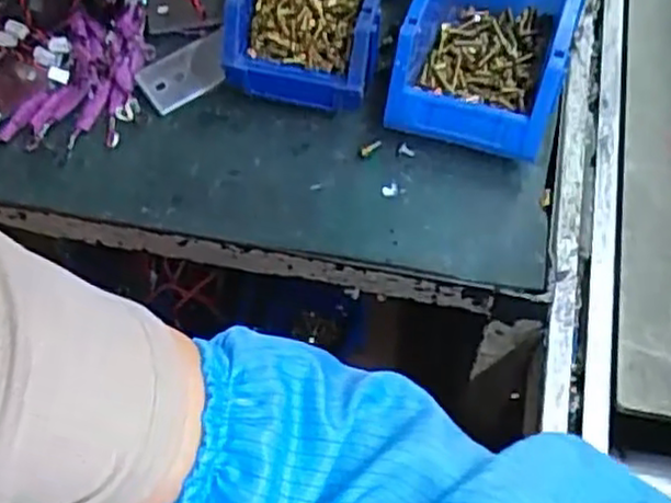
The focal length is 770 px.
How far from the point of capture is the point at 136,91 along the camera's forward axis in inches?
22.21

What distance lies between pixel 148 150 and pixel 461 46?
241 millimetres

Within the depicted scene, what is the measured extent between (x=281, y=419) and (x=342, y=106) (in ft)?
1.02

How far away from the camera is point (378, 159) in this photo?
54.5 centimetres

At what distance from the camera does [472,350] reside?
0.56m

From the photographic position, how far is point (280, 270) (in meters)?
0.53

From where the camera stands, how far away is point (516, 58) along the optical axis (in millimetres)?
561

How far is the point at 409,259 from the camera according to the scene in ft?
1.66

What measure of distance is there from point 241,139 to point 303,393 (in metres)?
0.30

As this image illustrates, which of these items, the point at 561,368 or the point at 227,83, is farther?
the point at 227,83

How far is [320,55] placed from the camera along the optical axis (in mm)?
535

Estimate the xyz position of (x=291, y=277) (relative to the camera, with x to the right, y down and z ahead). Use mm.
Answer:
(-30, 18, 533)

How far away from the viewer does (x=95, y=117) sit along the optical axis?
1.828 ft

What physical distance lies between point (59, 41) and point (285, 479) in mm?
416

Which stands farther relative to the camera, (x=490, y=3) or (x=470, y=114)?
(x=490, y=3)

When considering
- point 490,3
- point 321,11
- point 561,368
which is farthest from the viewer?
point 490,3

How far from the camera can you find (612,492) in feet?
0.98

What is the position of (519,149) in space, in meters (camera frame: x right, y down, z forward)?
(0.124, -0.069, 0.519)

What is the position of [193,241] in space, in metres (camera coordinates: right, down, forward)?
(-0.095, -0.007, 0.519)

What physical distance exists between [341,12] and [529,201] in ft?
0.61

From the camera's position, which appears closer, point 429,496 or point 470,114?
point 429,496

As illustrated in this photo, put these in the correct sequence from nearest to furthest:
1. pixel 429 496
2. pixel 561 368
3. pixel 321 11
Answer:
pixel 429 496, pixel 561 368, pixel 321 11

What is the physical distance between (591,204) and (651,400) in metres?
0.15
